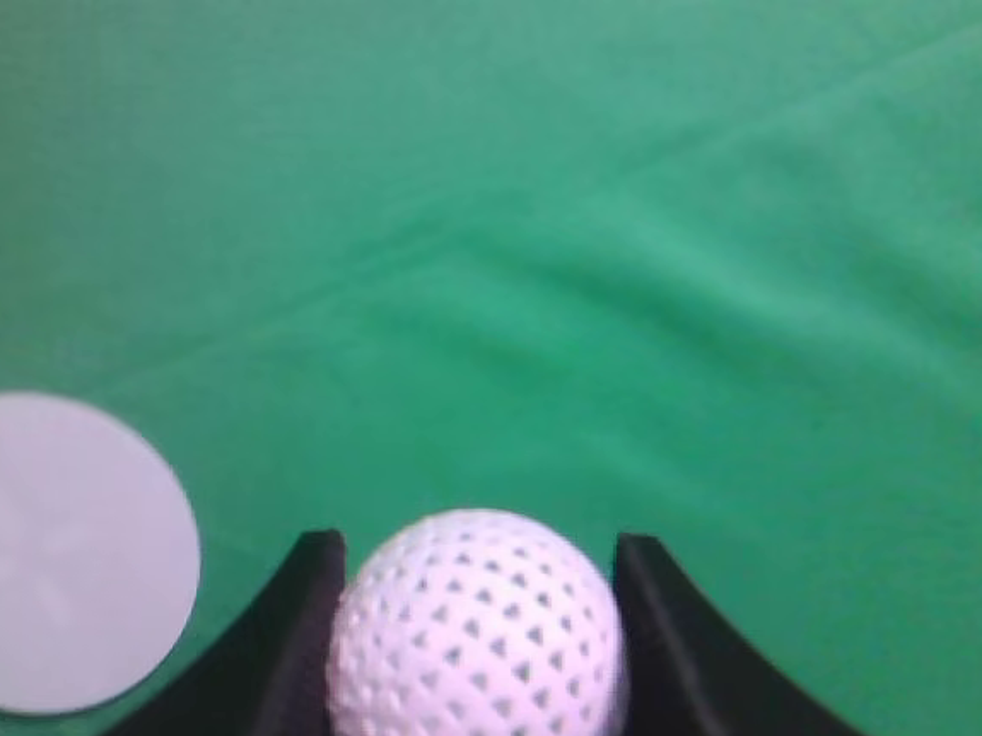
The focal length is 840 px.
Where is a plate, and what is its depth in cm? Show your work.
Location: (43, 549)
Edges: (62, 398), (62, 712)
Apparent span = 712 - 398 = 314 px
Actual span ≈ 11.3 cm
Depth = focal length · actual span / apparent span = 840 · 11.3 / 314 = 30.2 cm
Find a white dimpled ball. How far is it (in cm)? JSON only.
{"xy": [479, 665], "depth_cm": 9.1}
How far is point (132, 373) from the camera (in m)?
0.289
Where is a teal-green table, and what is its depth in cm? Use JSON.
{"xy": [642, 257], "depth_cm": 25.9}
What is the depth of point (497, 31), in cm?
25.8
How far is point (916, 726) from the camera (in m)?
0.265
